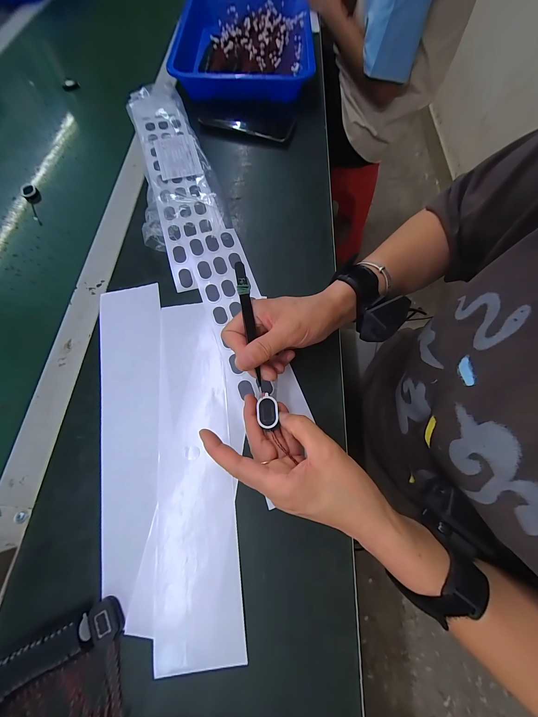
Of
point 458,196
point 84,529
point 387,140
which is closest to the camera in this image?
point 84,529

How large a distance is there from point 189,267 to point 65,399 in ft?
0.691

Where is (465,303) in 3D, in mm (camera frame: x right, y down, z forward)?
(186, -52, 246)

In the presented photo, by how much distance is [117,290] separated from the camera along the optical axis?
33.8 centimetres

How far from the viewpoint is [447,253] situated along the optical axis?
0.992ft

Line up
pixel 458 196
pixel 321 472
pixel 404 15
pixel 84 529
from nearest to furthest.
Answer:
pixel 321 472, pixel 84 529, pixel 458 196, pixel 404 15

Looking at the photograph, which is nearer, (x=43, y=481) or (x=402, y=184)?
(x=43, y=481)

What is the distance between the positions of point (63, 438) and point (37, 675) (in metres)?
0.177

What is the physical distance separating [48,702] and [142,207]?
0.512 meters

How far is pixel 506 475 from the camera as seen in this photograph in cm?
19.7

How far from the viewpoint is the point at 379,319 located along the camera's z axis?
26.0 cm

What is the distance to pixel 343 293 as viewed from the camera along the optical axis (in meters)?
0.271

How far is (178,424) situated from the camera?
0.903ft

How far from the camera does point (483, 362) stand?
22.1 centimetres

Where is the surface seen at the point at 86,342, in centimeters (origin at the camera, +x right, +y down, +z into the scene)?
(-22.1, -2.0, 31.4)

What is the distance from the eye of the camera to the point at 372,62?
597 mm

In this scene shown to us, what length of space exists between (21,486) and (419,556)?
0.361 meters

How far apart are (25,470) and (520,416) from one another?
43.7 cm

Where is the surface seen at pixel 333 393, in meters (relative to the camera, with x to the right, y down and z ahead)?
(0.074, 0.041, 0.298)

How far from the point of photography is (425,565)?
0.196 m

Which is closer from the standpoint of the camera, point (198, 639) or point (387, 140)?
point (198, 639)

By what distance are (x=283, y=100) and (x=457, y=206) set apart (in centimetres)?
43.0

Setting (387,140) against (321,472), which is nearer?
(321,472)
